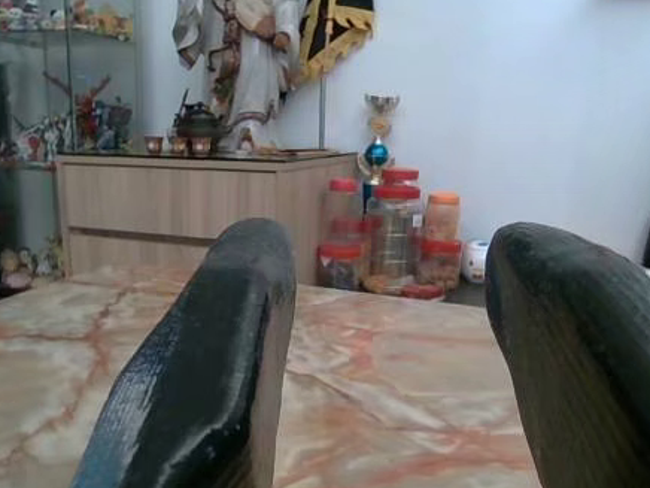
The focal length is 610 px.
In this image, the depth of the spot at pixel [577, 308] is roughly 69 mm.
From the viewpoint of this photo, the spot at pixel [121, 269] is 937 mm away.
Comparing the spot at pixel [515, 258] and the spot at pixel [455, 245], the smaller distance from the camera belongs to the spot at pixel [515, 258].
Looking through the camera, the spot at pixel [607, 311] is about 67 mm away.
